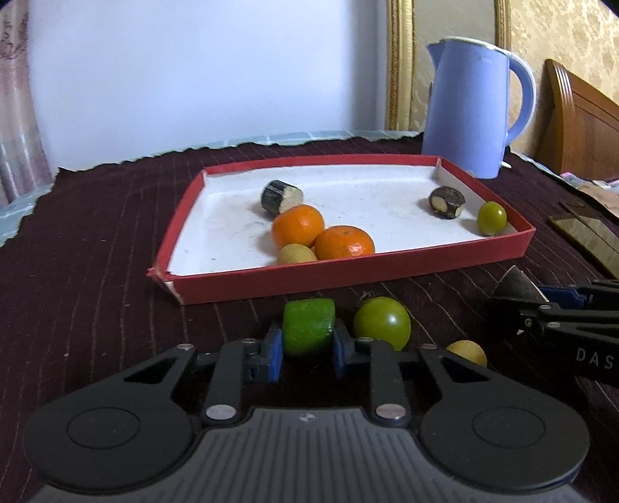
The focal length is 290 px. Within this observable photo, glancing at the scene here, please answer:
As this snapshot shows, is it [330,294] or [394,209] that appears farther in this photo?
[394,209]

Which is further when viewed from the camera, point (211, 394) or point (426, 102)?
point (426, 102)

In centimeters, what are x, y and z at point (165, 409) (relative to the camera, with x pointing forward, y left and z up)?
(5.7, 3.4, -3.7)

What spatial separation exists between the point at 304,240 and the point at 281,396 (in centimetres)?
11.2

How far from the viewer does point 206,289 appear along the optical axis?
0.18 m

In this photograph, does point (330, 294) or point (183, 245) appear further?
point (183, 245)

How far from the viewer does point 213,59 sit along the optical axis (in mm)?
654

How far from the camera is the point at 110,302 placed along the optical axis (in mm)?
193

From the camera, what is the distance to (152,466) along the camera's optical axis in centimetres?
4.0

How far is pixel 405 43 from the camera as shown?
1.852 feet

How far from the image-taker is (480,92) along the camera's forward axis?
1.095ft

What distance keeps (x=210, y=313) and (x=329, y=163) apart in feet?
0.76

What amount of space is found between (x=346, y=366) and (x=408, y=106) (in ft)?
2.55

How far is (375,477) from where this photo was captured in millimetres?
41

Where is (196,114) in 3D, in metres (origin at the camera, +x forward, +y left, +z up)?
(0.751, 0.333, 0.431)

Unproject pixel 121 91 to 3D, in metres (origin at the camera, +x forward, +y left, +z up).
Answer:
(0.657, 0.580, 0.521)

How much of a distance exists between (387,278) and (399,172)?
0.20 metres

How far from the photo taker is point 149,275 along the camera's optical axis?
0.17m

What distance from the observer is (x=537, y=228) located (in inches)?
10.80

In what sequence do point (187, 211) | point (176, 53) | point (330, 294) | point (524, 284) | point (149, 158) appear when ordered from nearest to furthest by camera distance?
point (524, 284) → point (330, 294) → point (187, 211) → point (149, 158) → point (176, 53)

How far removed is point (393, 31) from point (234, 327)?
0.77 m

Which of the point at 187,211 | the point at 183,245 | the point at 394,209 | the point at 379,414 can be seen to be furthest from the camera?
the point at 394,209

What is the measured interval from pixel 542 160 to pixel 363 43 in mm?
767
